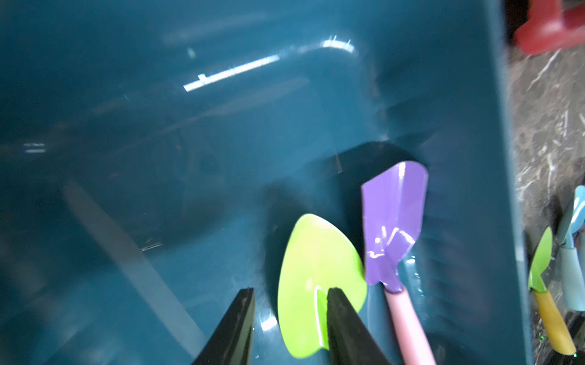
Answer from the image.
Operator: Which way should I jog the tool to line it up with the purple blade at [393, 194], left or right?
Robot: Right.
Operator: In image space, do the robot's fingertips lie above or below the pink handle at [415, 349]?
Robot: Above.
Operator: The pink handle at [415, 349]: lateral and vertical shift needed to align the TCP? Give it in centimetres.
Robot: Right by 10.5 cm / down by 10.7 cm.
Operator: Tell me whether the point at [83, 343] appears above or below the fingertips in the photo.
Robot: Below.
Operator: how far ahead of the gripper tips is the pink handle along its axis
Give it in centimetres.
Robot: About 3.1 cm.
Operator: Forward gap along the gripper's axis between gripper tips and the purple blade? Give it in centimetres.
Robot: About 6.7 cm.
